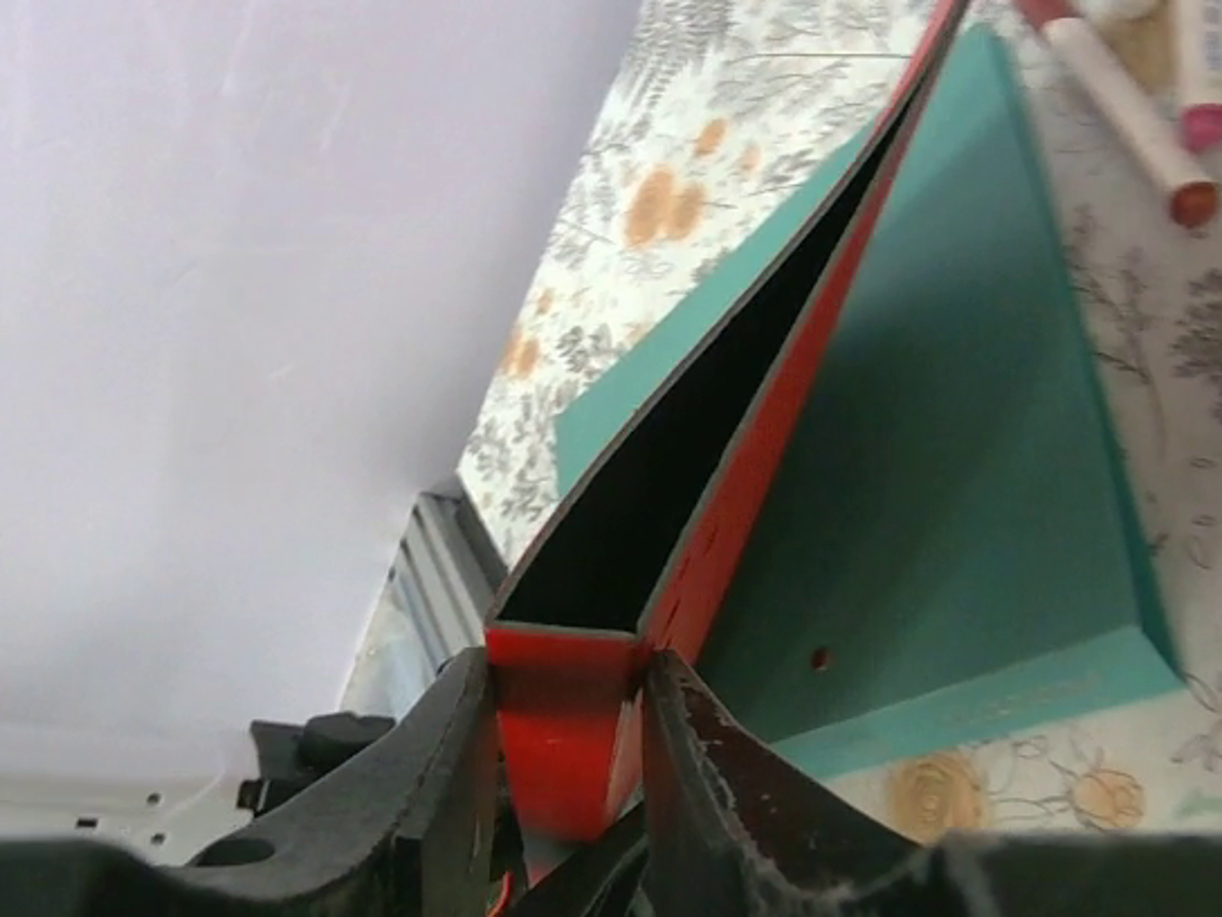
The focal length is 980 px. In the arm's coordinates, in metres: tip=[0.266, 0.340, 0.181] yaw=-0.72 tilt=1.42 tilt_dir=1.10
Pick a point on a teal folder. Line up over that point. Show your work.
Teal folder: at (942, 616)
Going straight down, the gripper lands at: (1214, 773)
Gap right in the picture ~ -0.058 m
Gap up in the picture ~ 0.056 m
Picture right, in the arm's axes = (cos(yaw), sin(yaw)) = (cos(-0.72), sin(-0.72)) = (0.752, -0.659)
Picture up, in the arm's axes = (-sin(yaw), cos(yaw)) = (0.659, 0.752)
Move = gap right * picture right + gap up * picture up = -0.058 * (0.752, -0.659) + 0.056 * (0.659, 0.752) = (-0.007, 0.080) m
New position = tip + move = (0.266, 0.340) + (-0.007, 0.080) = (0.259, 0.420) m
Distance to move = sqrt((-0.007)**2 + 0.080**2) = 0.080 m
Lined up to begin with (within 0.02 m)? 0.080 >= 0.02, so no
